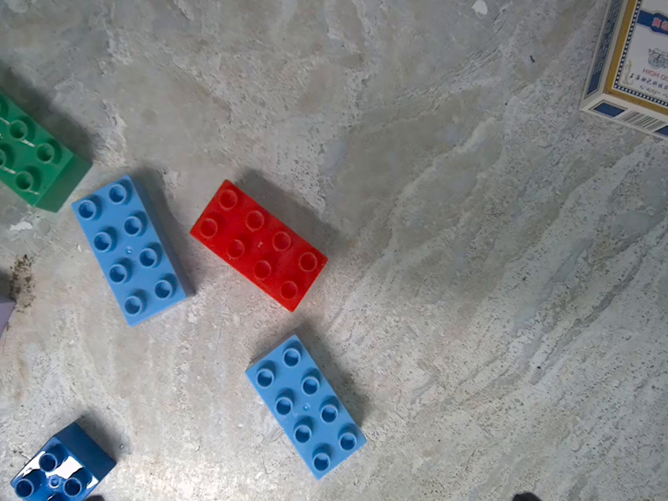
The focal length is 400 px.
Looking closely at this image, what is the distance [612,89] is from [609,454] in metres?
0.18

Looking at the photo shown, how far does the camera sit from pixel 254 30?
223 millimetres

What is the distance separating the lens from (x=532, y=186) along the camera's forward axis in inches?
9.24

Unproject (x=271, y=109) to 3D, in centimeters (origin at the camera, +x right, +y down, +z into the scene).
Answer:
(-3.4, -7.0, 22.1)

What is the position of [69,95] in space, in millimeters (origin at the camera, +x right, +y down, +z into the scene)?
(-139, -76, 207)

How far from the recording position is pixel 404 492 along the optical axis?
0.703 ft

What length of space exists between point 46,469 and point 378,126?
233 millimetres

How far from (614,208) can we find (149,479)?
0.29 metres

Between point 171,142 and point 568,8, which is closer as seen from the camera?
point 171,142

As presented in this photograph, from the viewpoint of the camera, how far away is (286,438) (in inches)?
8.23

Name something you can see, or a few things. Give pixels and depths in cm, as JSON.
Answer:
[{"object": "dark blue brick", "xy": [61, 479], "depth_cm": 17.9}]

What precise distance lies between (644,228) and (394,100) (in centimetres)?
15.4

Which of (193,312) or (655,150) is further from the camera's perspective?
(655,150)

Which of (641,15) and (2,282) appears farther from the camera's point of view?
(641,15)

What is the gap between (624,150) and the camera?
24.2 cm

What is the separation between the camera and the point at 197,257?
0.21m

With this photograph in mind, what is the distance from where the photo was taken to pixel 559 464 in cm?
22.5

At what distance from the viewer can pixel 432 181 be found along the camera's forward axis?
22.8cm
